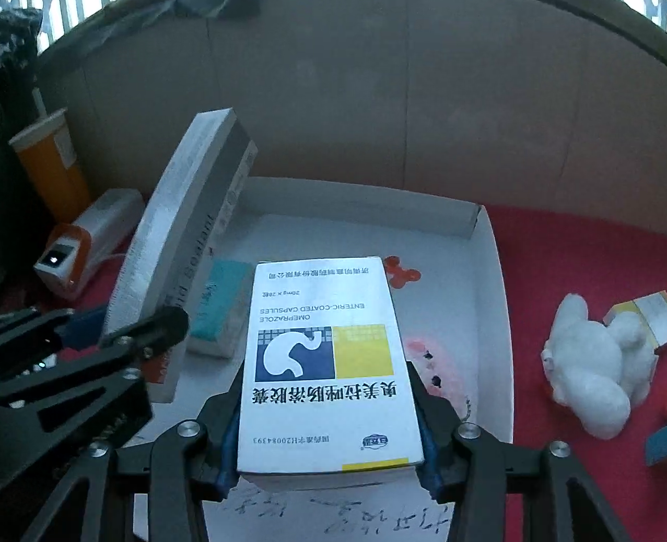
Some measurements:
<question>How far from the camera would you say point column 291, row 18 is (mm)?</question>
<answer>237 millimeters.</answer>
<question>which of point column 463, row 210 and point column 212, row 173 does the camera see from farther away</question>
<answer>Point column 463, row 210.</answer>
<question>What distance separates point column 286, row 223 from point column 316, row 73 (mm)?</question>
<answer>158 millimeters.</answer>
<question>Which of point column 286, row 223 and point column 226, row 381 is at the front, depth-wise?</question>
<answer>Point column 226, row 381.</answer>
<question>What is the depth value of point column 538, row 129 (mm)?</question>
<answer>274 millimeters.</answer>
